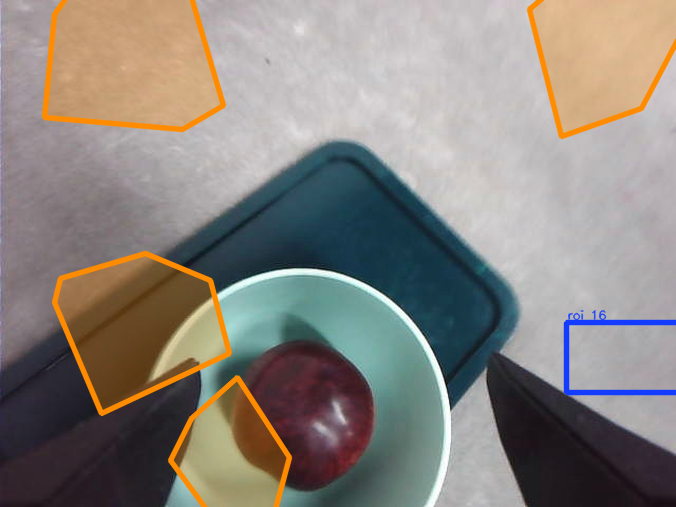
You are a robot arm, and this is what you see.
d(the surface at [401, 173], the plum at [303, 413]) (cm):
17.8
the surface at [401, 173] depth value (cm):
31.7
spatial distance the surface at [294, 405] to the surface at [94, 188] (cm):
17.2
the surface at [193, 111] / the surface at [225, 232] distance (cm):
8.8
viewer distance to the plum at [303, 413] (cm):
19.5
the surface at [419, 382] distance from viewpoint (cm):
22.1
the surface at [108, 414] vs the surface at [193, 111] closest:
surface at [108, 414]
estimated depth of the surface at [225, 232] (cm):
27.2
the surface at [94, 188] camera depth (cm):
27.0
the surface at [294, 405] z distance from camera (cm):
19.7
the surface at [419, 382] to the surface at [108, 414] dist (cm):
15.3
